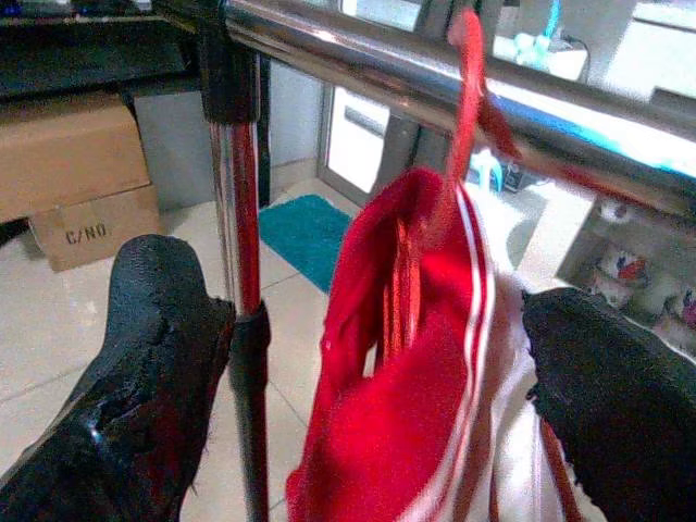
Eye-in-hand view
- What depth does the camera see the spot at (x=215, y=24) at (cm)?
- ~15.7 centimetres.
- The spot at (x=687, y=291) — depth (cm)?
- ~66.5 centimetres.
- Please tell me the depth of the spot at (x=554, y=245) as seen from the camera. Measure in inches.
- ~26.9 inches.
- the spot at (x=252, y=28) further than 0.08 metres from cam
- Yes.
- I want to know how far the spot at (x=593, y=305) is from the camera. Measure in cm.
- ~8.9 centimetres.
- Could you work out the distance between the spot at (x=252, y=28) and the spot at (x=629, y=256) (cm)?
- ~76.2 centimetres.
